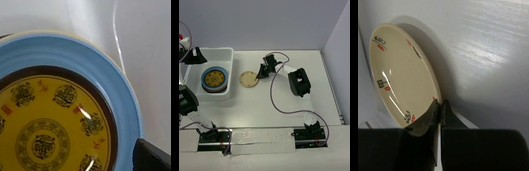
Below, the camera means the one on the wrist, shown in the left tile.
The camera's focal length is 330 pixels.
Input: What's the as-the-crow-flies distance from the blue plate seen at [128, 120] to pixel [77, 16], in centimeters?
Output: 14.4
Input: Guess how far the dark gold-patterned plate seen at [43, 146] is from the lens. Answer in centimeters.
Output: 31.5
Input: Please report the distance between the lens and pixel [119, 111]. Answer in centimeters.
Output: 34.7
